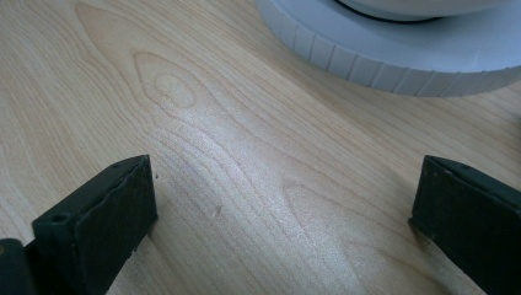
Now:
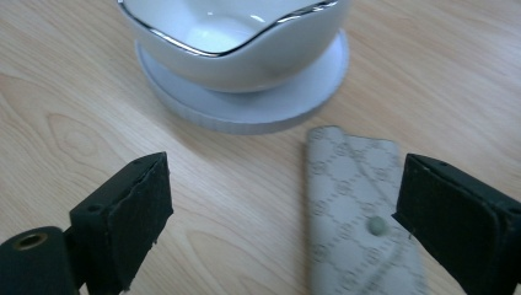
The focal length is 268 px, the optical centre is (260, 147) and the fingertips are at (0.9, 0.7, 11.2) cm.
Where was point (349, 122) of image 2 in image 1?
out of view
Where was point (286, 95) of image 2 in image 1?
[488, 32]
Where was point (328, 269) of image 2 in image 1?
out of view
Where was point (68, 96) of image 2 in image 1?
[160, 32]
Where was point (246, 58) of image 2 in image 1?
out of view
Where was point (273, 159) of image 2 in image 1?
[471, 135]
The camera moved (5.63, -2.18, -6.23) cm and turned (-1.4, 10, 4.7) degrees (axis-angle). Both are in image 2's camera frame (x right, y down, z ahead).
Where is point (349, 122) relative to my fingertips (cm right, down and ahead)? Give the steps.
Same point in image 1: out of view, so can't triangulate
Depth by eye ≈ 20.4 cm
Right of the camera = (x - centre x) × depth / focal length = (349 - 260) × 20.4 / 268 = 6.8 cm
Down from the camera = (y - centre y) × depth / focal length = (122 - 147) × 20.4 / 268 = -1.9 cm
From the fingertips = (right, down, depth) - fingertips = (6.8, -1.9, 20.4) - (0.9, 0.7, 11.2) = (5.9, -2.6, 9.2) cm
Between the fingers? no
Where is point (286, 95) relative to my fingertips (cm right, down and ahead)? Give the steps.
Same point in image 1: (488, 32)
Lens distortion: small
Corrected for the turn = (488, 32) rotated by (1.4, -10, -4.7) degrees = (410, 23)
Shift in x = 410 - 286 = 124 px
Pixels from centre = 410 - 260 = 150 px
Depth = (focal length × move right - pixels from centre × move ahead) / shift = (268 × 5.63 - 150 × (-6.23)) / 124 = (1508.84 - (-934.5)) / 124 = 2443.34 / 124 = 19.7 cm
Right of the camera = (x - centre x) × depth / focal length = (286 - 260) × 19.7 / 268 = 1.9 cm
Down from the camera = (y - centre y) × depth / focal length = (95 - 147) × 19.7 / 268 = -3.8 cm
From the fingertips = (right, down, depth) - fingertips = (1.9, -3.8, 19.7) - (0.9, 0.7, 11.2) = (1.0, -4.5, 8.5) cm
Between the fingers? no
